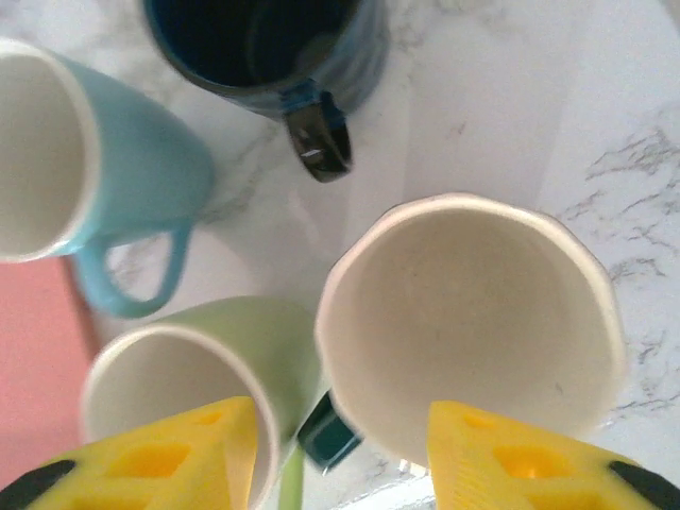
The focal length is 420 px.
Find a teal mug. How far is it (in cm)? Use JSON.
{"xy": [468, 319], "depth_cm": 22.0}
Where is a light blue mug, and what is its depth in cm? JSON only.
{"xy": [96, 159], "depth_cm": 14.7}
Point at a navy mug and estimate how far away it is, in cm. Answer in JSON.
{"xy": [266, 43], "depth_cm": 22.9}
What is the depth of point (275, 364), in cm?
16.0
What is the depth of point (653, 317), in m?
0.206
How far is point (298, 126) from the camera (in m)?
0.155
